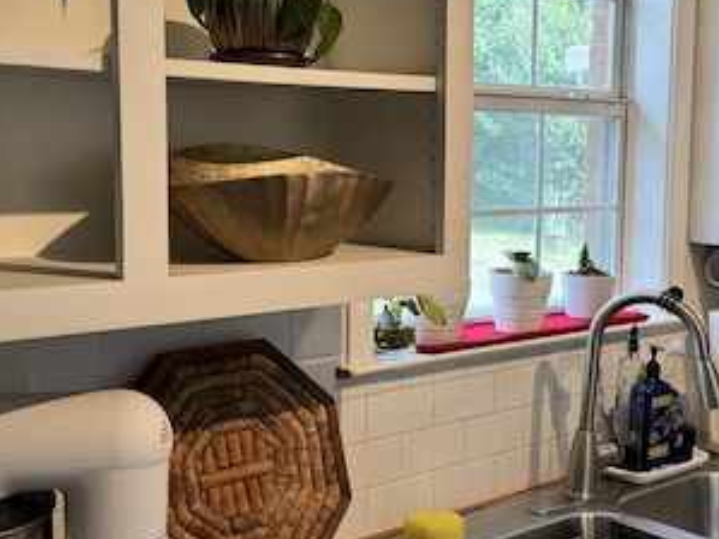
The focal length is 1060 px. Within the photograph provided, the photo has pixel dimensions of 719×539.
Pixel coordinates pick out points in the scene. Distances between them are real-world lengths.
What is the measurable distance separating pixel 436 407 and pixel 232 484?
1.57 ft

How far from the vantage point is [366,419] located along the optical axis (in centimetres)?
181

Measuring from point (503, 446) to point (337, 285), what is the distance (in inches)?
30.8

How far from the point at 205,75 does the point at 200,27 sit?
34cm

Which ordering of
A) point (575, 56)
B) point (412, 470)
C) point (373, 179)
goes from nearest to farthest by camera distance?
point (373, 179), point (412, 470), point (575, 56)

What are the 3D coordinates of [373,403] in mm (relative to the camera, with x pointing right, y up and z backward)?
(27, -226, -1818)

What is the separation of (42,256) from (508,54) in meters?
1.12

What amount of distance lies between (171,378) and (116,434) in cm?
26

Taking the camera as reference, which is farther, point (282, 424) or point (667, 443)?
point (667, 443)

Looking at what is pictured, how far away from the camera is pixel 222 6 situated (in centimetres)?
134

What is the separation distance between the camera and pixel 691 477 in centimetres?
210

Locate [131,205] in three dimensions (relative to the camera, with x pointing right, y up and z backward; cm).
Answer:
(-25, 7, -119)

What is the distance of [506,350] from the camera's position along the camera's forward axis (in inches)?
78.7

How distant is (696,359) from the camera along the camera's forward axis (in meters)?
1.91

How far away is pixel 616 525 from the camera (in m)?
1.92

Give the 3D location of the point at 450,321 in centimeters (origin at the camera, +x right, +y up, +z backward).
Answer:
(17, -9, -194)

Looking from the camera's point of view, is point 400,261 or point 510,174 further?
point 510,174

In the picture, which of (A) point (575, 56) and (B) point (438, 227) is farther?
(A) point (575, 56)

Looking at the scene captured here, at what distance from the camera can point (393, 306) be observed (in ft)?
6.41

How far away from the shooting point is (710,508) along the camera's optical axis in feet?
6.90

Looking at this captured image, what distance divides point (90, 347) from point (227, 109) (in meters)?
0.39

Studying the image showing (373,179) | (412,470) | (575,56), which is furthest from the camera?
(575,56)

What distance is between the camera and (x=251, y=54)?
4.42ft
